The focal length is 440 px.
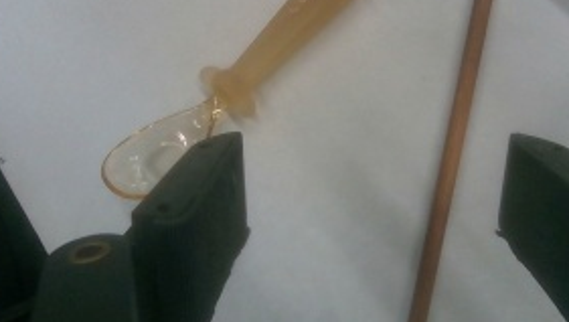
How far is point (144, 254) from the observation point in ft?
0.232

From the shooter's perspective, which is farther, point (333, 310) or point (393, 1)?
point (393, 1)

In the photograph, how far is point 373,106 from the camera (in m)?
0.169

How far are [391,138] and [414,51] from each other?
38 mm

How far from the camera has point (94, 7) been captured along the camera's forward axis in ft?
0.659

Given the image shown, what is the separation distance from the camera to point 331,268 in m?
0.158

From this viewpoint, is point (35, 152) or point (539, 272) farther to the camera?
point (35, 152)

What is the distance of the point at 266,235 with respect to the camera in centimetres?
16.5

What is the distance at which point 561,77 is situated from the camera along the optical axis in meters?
0.159

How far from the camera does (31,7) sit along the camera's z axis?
20.6 cm

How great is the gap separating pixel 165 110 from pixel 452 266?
12.6 centimetres

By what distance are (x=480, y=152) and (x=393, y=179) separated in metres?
0.034

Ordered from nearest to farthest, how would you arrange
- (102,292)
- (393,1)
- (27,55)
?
1. (102,292)
2. (393,1)
3. (27,55)

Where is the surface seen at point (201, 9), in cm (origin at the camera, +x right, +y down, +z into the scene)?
(-3.6, -6.6, 19.2)

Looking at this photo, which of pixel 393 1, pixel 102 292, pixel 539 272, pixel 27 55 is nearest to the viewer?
pixel 102 292

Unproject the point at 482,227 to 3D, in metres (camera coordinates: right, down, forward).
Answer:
(0.071, 0.024, 0.152)

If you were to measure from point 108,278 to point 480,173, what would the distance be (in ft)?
0.439

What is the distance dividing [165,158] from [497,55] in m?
0.137

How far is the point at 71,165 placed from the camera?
18.4 cm

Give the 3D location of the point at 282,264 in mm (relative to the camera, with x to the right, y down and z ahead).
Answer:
(0, 37, 162)

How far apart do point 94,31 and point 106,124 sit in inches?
1.76

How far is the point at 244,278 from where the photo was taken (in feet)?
0.534

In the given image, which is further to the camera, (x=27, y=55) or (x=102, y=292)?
(x=27, y=55)
